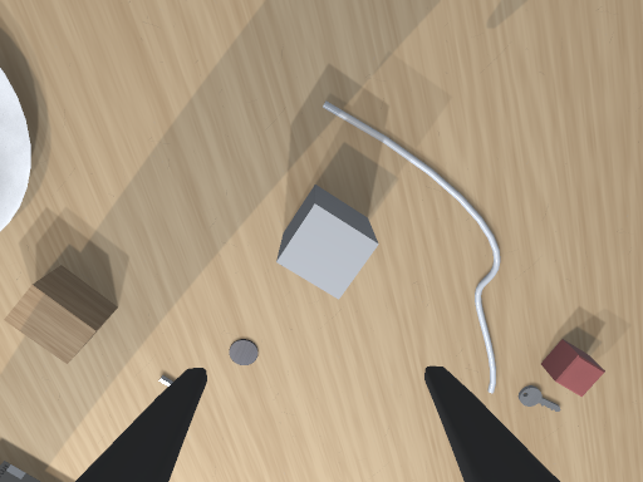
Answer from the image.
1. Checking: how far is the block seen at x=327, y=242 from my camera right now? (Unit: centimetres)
28.9
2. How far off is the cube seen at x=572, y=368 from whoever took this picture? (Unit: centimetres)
36.0
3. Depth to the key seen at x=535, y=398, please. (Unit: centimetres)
39.6
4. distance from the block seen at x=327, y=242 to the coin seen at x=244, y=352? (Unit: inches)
5.7
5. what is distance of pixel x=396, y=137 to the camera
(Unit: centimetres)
33.4
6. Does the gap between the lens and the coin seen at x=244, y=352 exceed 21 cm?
yes
